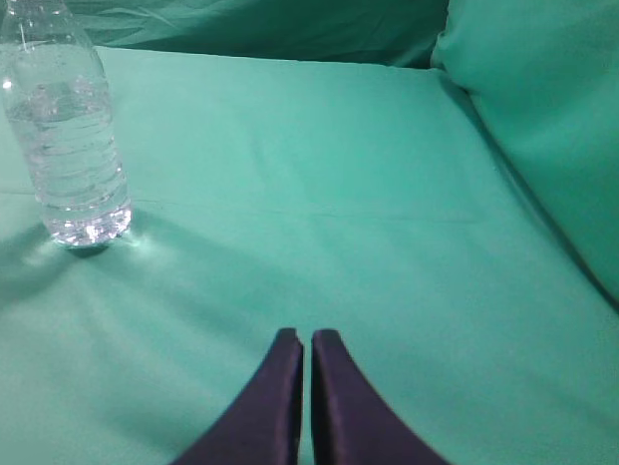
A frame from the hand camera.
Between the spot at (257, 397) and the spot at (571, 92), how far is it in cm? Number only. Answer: 35.9
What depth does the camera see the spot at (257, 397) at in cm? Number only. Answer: 8.5
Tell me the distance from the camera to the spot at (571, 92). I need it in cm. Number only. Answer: 35.4
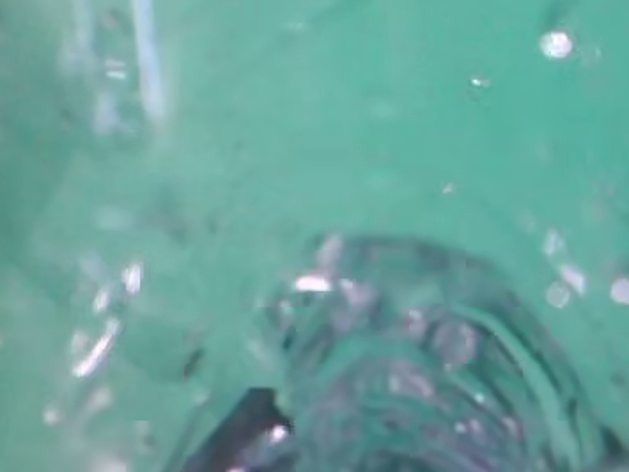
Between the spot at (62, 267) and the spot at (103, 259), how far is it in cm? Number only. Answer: 1.2
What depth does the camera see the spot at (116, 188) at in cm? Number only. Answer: 29.0
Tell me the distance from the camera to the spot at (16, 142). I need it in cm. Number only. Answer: 31.8
